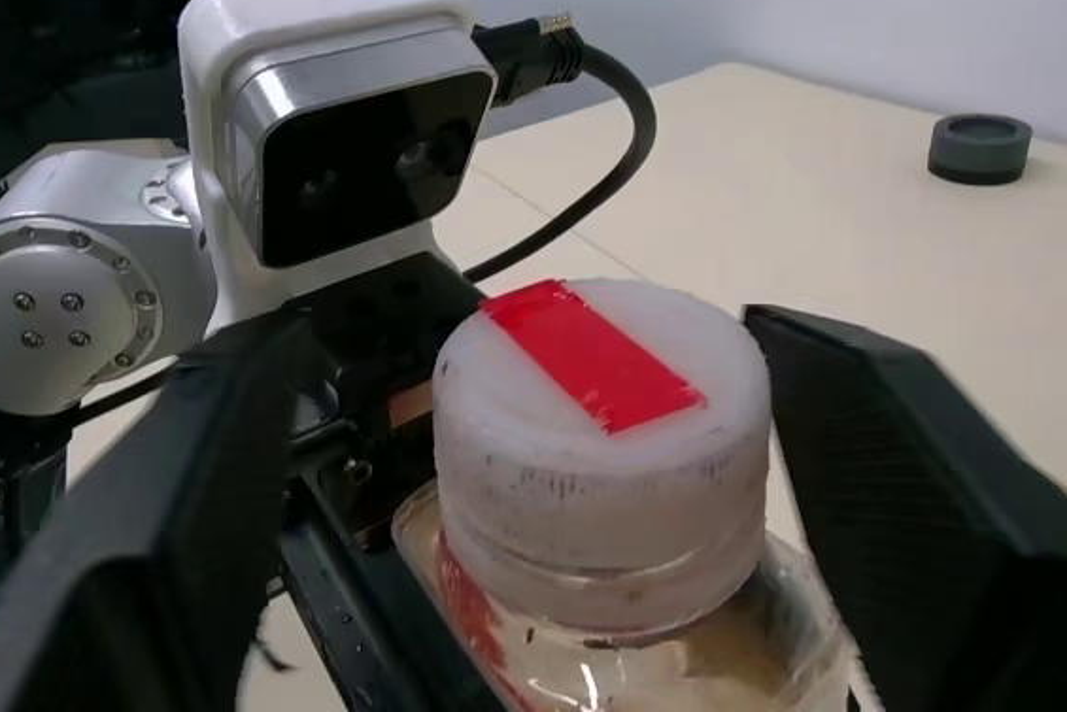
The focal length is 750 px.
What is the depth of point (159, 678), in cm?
6.3
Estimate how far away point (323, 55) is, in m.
0.114
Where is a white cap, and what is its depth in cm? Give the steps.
Position in the image: (590, 425)
Endpoints: (437, 455), (767, 455)
Size in pixels = 767 - 437 = 330 px
Real size ~ 3.6 cm
Depth = focal length * real size / size in pixels = 750 * 3.6 / 330 = 8.2 cm
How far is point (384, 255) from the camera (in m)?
0.157
